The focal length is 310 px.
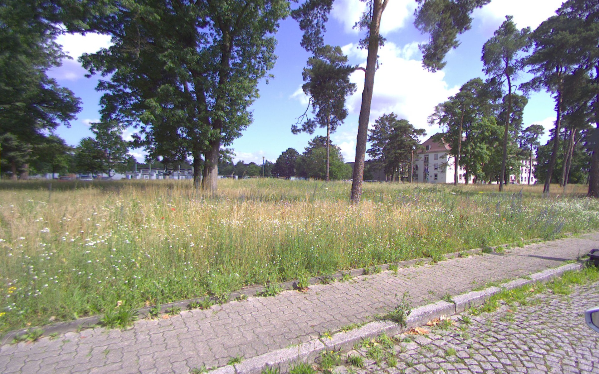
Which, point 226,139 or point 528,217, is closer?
point 528,217

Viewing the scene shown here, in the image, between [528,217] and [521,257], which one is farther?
[528,217]

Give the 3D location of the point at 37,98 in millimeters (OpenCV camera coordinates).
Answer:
(-23648, -7802, 27449)

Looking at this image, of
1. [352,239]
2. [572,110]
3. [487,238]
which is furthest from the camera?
[572,110]

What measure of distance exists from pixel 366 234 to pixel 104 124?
74.4 feet

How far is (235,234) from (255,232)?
0.39 metres

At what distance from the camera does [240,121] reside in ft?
81.2

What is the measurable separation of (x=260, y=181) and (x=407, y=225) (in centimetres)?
2683

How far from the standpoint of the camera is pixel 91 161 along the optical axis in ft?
222

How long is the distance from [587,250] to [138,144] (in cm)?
2596

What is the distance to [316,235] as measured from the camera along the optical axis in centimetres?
551

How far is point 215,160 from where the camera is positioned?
26.0 m

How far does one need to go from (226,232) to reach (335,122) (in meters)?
12.2

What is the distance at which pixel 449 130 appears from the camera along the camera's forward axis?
6252cm

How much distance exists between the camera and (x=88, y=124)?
2224 centimetres

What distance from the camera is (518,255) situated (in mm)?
5988

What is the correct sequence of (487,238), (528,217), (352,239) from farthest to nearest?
(528,217) → (487,238) → (352,239)

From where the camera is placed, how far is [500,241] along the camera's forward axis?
276 inches

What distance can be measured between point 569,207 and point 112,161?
257 ft

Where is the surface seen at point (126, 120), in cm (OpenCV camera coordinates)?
(-1295, -487, 2266)

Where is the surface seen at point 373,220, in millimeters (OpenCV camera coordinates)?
(1506, 630, 6426)

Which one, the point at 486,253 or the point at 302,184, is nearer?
the point at 486,253

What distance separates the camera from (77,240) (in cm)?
399
